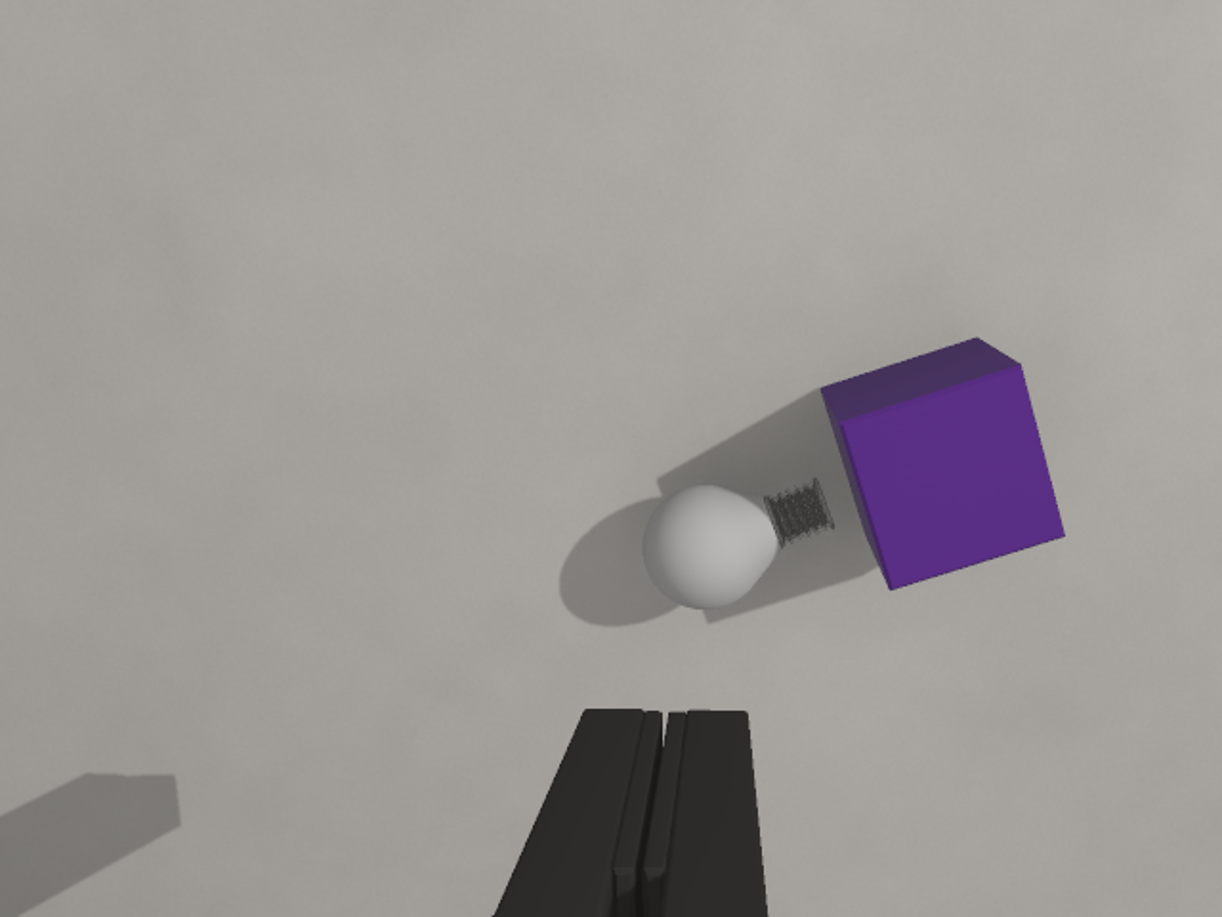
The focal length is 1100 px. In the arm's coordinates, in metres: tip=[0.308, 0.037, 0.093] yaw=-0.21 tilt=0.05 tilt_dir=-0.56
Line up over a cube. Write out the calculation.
Cube: at (944, 461)
Going straight down, the gripper lands at: (681, 519)
Offset right in the picture ≈ 0.050 m
Offset up in the picture ≈ 0.017 m
Picture right, in the arm's axes = (cos(yaw), sin(yaw)) = (cos(-0.21), sin(-0.21)) = (0.978, -0.208)
Picture up, in the arm's axes = (-sin(yaw), cos(yaw)) = (0.208, 0.978)
Move = offset right × picture right + offset up × picture up = 0.050 × (0.978, -0.208) + 0.017 × (0.208, 0.978) = (0.052, 0.006) m
New position = tip + move = (0.308, 0.037) + (0.052, 0.006) = (0.360, 0.043) m
Distance to move = √(0.052² + 0.006²) = 0.052 m
Lined up to begin with (within 0.02 m)? 0.052 ≥ 0.02, so no
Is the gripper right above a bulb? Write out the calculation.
Bulb: at (724, 539)
Going straight down, the gripper lands at: (681, 519)
Offset right in the picture ≈ 0.009 m
Offset up in the picture ≈ -0.003 m
Picture right, in the arm's axes = (cos(yaw), sin(yaw)) = (cos(-0.21), sin(-0.21)) = (0.978, -0.208)
Picture up, in the arm's axes = (-sin(yaw), cos(yaw)) = (0.208, 0.978)
Move = offset right × picture right + offset up × picture up = 0.009 × (0.978, -0.208) + (-0.003) × (0.208, 0.978) = (0.008, -0.005) m
New position = tip + move = (0.308, 0.037) + (0.008, -0.005) = (0.316, 0.032) m
Distance to move = √(0.008² + (-0.005)²) = 0.009 m
Lined up (within 0.02 m)? 0.009 < 0.02, so yes
